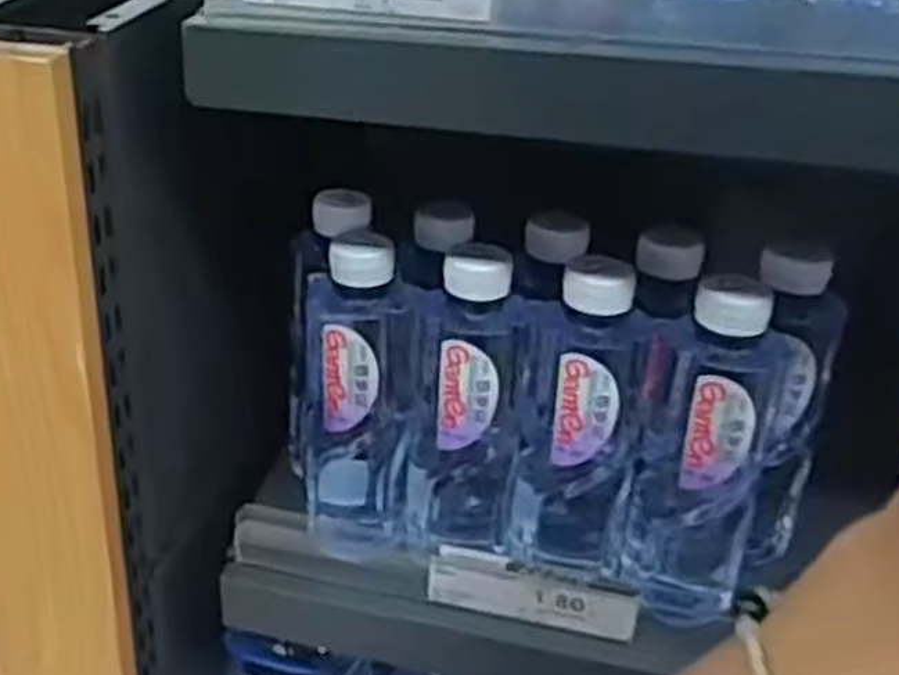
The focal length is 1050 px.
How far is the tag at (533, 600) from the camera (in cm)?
52.5
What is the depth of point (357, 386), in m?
0.525
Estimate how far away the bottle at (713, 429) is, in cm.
51.2
